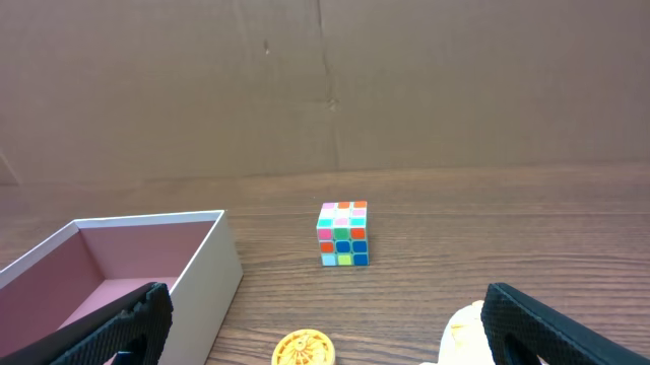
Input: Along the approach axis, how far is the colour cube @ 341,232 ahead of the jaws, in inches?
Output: 9.5 in.
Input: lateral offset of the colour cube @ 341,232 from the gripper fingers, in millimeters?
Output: Right: 20 mm.
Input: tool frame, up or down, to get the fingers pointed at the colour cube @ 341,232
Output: Down.
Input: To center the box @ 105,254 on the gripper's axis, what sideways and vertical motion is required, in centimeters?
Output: Left: 26.7 cm, down: 17.7 cm.
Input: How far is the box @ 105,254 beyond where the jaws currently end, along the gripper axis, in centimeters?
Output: 25.2 cm.
